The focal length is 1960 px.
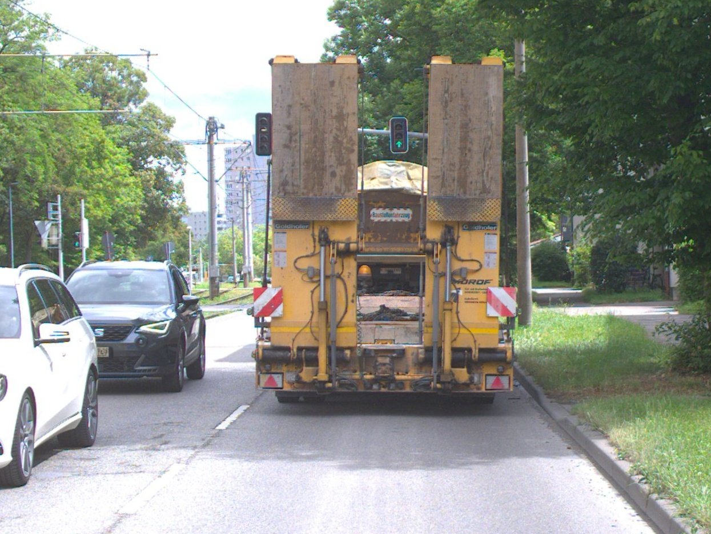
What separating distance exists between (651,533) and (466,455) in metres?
4.71

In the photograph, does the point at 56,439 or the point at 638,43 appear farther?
the point at 638,43

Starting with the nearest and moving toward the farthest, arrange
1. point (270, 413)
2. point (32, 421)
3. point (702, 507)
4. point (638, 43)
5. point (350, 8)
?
point (702, 507)
point (32, 421)
point (270, 413)
point (638, 43)
point (350, 8)

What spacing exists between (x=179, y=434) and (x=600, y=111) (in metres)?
8.08

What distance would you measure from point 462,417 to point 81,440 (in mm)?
5149

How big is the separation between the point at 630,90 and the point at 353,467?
819 centimetres

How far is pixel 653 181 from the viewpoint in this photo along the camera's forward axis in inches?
901

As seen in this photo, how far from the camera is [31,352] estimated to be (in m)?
13.7

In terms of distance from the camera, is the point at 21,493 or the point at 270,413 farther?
the point at 270,413

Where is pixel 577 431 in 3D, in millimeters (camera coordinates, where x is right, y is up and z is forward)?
(2046, -1509, 17989)

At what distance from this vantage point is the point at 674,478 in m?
12.0

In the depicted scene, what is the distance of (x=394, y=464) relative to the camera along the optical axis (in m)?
15.0

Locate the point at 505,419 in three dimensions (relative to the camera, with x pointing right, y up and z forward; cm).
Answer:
(148, -150, 1930)

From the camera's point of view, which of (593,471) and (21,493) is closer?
(21,493)

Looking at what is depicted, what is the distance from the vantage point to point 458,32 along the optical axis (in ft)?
196

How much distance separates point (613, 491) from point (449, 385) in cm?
557

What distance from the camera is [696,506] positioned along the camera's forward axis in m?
10.6

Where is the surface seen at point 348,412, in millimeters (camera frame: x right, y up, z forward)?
(-76, -1486, 20101)

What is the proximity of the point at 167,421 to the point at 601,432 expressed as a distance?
478cm

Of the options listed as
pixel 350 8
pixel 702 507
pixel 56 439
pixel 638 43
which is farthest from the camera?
pixel 350 8

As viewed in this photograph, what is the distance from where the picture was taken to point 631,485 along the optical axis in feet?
43.7

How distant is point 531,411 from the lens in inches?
802

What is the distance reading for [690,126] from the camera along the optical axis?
2014cm
